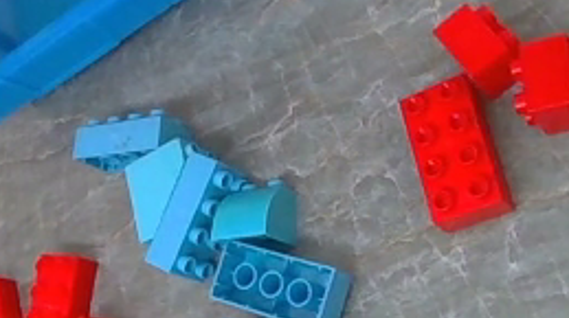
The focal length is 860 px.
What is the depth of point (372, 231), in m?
0.41
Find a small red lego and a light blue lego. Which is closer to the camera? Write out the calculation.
Small red lego: pixel (552, 99), depth ≈ 34.6 cm
Light blue lego: pixel (280, 286), depth ≈ 41.3 cm
Depths: 34.6 < 41.3
Closer: small red lego
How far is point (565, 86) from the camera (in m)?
0.34
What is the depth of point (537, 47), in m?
0.35
